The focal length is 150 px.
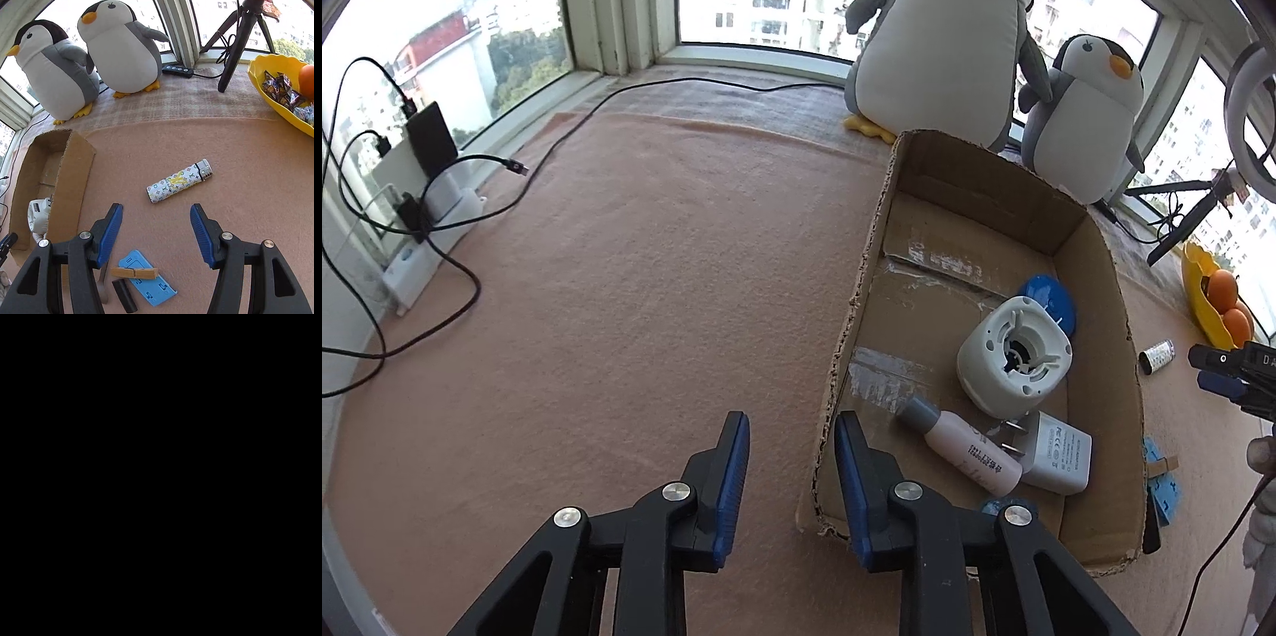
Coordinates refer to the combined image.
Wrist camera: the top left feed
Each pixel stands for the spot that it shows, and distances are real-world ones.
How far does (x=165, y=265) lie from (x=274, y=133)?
230mm

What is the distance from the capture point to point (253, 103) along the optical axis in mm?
200

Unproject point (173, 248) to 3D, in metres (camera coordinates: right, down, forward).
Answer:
(0.019, 0.103, 0.146)

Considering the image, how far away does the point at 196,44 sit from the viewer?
0.786 ft

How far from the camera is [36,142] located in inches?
9.84

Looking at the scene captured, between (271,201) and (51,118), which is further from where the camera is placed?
(51,118)

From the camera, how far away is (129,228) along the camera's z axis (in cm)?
17.1

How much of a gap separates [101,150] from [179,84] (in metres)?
0.190

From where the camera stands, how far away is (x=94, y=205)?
0.200 metres

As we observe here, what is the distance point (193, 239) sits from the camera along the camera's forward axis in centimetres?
14.5

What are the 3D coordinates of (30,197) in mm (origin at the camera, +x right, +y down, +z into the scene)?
(-278, 82, 232)

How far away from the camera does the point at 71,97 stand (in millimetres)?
276

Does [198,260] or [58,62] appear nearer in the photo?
[198,260]

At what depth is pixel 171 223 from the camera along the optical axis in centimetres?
16.0

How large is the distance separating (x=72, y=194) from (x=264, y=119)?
0.309 m

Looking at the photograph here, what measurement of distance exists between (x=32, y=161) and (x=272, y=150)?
44.2 centimetres

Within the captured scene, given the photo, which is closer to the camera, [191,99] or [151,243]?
[151,243]
